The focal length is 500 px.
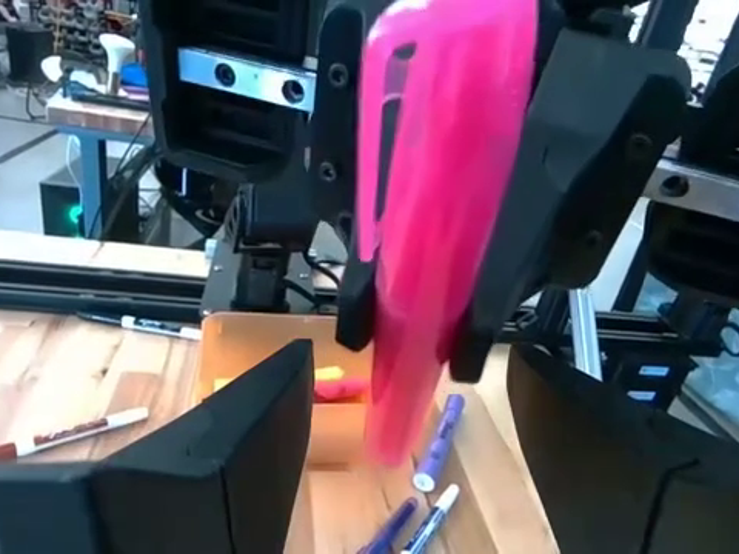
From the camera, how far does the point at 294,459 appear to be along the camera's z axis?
0.088 meters

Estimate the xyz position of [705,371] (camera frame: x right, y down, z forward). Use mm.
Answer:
(1558, 438, 2265)

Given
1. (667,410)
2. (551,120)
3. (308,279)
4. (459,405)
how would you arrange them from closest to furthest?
(551,120) < (459,405) < (308,279) < (667,410)

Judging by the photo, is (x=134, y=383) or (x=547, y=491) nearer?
(x=547, y=491)

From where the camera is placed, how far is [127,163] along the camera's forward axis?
172.0 centimetres

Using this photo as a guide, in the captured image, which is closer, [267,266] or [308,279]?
[267,266]

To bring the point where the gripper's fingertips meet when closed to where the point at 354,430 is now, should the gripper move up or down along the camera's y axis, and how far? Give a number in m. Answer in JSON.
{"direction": "down", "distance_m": 0.100}

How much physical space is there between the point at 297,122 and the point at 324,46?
0.122 ft

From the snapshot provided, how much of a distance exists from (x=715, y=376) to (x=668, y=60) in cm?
264.2

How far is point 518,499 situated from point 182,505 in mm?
418

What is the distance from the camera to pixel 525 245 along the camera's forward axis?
77 mm

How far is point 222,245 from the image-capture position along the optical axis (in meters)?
0.635

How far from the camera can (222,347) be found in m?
0.452

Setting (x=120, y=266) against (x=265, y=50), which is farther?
(x=120, y=266)

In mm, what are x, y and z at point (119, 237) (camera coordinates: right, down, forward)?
(-898, -141, 1796)

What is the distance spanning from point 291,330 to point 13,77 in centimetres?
561.6

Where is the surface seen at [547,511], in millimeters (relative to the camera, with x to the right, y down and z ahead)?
(32, 42, 88)

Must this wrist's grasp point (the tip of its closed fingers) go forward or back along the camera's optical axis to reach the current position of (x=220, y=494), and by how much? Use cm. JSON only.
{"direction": "back", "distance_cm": 5.5}

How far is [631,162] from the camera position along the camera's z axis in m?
0.108

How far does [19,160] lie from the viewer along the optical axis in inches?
131.11

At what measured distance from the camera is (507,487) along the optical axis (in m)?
0.415

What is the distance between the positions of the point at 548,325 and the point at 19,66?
221.82 inches

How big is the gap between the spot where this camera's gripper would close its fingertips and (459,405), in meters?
0.397

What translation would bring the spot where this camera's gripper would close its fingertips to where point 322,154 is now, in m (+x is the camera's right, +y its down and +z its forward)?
(-0.024, -0.052, 0.019)

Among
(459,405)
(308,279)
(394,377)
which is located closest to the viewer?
(394,377)

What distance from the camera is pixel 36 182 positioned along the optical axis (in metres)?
3.053

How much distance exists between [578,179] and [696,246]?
7.4 cm
